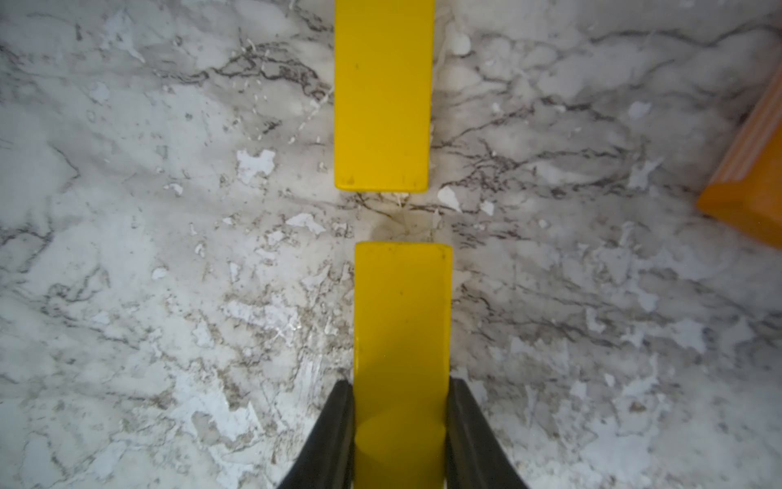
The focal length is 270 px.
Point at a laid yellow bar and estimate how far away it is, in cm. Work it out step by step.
Pixel: (383, 97)
Opposite edges: (334, 95), (431, 96)
Size in the image = sqrt((431 - 334)**2 + (96 - 95)**2) = 97 px
Physical size ~ 2.9 cm
Depth = focal length * physical size / size in the image = 270 * 2.9 / 97 = 8.1 cm
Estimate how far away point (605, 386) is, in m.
0.10
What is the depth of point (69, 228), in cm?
11.3
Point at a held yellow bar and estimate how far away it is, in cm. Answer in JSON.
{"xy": [401, 313], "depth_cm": 7.8}
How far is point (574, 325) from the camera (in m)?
0.10
